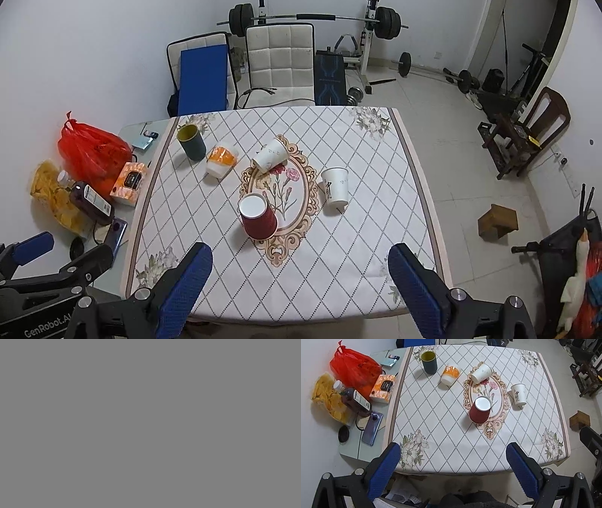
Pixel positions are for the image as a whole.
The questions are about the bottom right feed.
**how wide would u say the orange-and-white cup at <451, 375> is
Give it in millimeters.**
Approximately 68 mm.

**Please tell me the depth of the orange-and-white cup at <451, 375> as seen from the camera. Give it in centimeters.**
Approximately 57.0 cm.

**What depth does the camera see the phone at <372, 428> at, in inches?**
Approximately 20.6 in.

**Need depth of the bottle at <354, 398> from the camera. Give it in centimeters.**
Approximately 43.5 cm.

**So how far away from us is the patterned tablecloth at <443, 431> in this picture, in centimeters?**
Approximately 52.6 cm.

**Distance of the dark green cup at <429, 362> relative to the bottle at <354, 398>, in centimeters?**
Approximately 35.8 cm.

